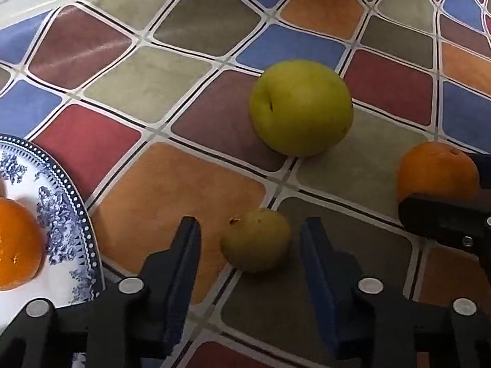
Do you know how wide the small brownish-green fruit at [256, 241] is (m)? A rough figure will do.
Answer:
I'd estimate 0.03 m.
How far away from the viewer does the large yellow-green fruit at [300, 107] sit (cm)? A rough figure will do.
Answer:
14 cm, roughly.
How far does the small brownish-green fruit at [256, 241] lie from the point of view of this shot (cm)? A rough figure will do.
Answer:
The depth is 12 cm.
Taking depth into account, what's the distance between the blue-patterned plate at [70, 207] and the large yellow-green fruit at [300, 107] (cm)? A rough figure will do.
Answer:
I'd say 11 cm.
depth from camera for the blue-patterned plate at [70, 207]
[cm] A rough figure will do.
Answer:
The depth is 13 cm.
